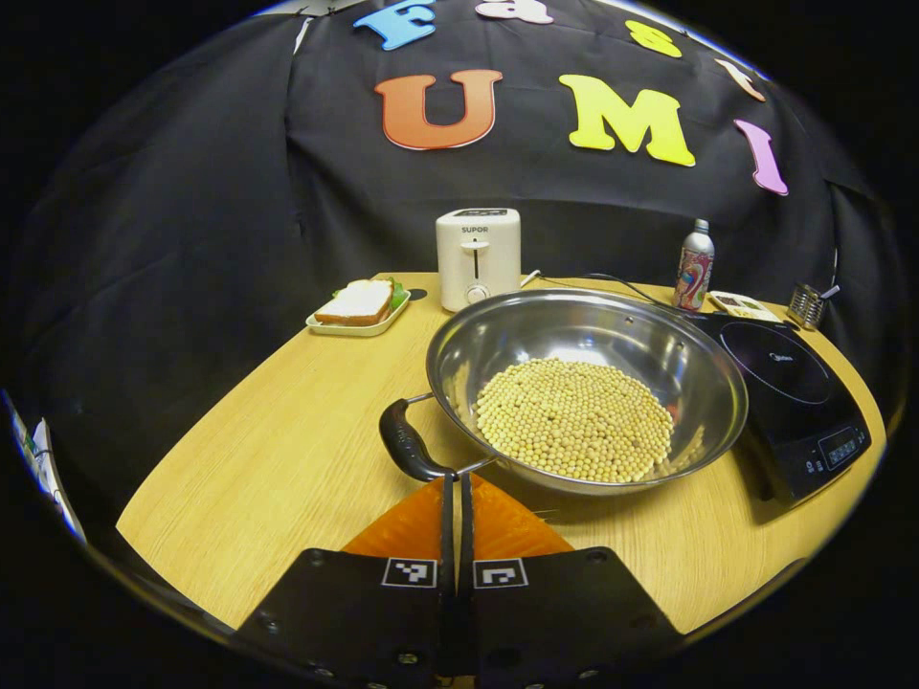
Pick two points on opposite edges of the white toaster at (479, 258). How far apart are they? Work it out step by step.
Physical span ≈ 11.2 cm
Edges: (437, 261), (519, 256)
Span in pixels = √((519 − 437)² + (261 − 256)²) = 82 px
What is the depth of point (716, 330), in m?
0.29
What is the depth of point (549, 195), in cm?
58.6
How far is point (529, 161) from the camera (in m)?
0.55
